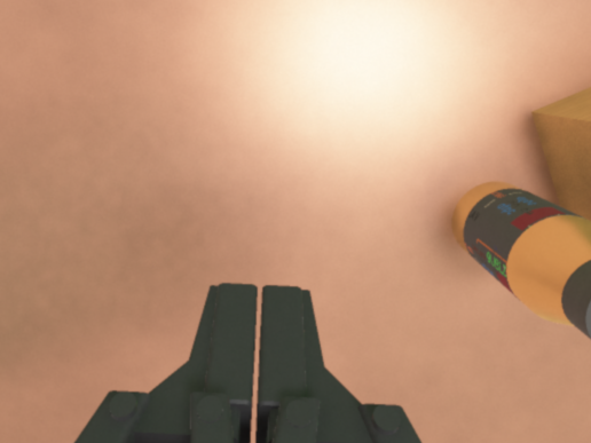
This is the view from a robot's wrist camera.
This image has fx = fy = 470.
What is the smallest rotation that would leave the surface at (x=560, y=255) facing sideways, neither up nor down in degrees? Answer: 23°.
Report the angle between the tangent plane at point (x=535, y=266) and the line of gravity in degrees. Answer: 23°.
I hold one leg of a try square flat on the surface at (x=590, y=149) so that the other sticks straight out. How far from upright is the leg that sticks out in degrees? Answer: 90°.
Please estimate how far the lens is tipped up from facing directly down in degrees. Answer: 19°.
